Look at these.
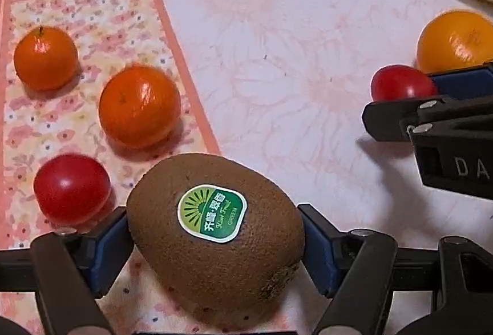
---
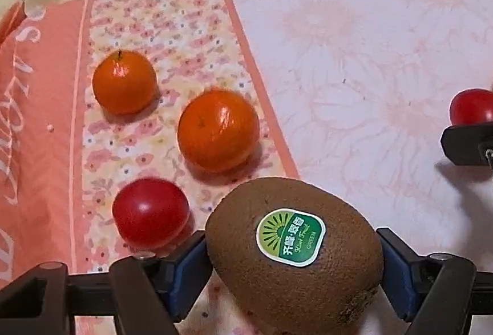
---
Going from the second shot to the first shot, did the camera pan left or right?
right
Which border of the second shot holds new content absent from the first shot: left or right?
left
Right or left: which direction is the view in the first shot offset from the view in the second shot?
right
